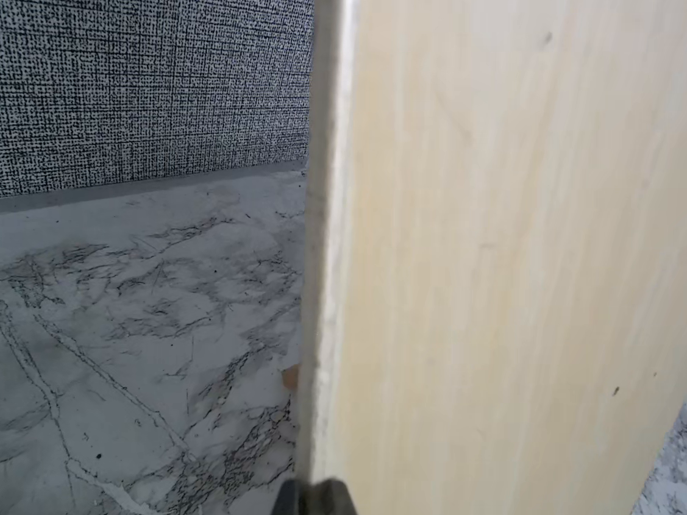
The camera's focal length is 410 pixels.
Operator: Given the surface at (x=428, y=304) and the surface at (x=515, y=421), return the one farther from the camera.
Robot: the surface at (x=515, y=421)
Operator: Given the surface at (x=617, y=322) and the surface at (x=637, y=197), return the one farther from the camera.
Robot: the surface at (x=617, y=322)
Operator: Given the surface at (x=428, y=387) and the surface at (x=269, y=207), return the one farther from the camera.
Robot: the surface at (x=269, y=207)
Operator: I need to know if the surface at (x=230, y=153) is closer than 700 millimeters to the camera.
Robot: yes
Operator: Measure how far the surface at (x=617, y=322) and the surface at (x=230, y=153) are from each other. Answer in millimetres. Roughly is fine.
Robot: about 478 millimeters
